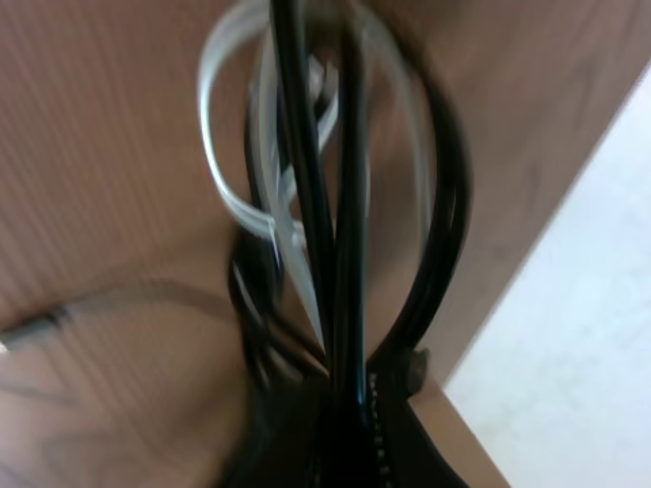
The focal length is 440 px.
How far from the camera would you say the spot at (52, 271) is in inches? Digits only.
9.3
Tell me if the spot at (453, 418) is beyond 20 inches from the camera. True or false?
True.
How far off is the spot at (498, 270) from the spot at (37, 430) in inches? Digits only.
20.2
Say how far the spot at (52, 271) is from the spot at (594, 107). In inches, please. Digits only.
17.2
